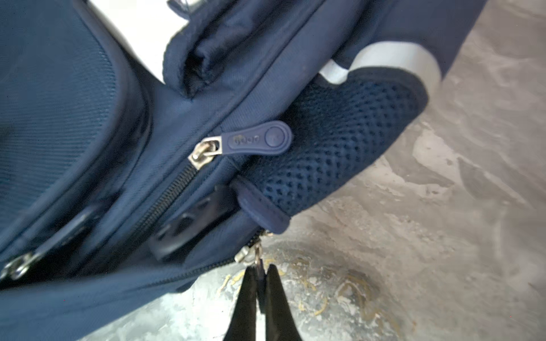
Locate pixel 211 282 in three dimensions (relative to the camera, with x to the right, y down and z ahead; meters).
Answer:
(-0.037, 0.084, 0.148)

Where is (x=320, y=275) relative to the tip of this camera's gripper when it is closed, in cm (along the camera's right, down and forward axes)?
(4.2, 1.8, 3.3)

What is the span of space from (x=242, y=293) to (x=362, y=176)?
107mm

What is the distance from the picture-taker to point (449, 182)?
11.8 cm

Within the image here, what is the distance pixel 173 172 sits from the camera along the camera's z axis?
0.08m

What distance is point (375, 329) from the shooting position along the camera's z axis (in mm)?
114

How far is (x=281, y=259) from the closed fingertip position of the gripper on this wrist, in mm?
47

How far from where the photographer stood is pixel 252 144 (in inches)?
3.00

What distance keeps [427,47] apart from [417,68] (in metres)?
0.01

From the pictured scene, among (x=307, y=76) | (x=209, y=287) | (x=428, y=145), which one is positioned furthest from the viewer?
(x=209, y=287)

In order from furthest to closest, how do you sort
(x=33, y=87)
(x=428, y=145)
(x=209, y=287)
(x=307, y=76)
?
1. (x=209, y=287)
2. (x=428, y=145)
3. (x=33, y=87)
4. (x=307, y=76)

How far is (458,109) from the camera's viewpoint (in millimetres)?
124

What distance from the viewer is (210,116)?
0.08m

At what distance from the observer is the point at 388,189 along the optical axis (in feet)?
0.41

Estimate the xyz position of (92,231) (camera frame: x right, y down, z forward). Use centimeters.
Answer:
(-7.2, 2.6, 8.2)

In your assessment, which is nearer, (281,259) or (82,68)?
(82,68)

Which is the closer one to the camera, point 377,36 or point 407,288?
point 377,36

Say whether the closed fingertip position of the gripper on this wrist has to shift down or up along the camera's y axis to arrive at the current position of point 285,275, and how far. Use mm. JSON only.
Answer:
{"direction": "down", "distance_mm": 21}

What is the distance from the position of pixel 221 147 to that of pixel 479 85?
170mm

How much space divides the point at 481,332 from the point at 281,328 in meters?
0.12

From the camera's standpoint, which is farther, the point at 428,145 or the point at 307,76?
the point at 428,145

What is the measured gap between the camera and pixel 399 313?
11.2cm

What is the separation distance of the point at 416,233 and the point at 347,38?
11.4 cm

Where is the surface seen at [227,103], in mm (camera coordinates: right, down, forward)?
(-14, -25, 82)

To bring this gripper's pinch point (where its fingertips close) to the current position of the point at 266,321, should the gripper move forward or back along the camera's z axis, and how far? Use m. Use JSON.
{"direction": "back", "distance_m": 0.030}

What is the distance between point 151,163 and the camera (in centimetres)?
8.4

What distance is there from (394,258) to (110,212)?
15.6 centimetres
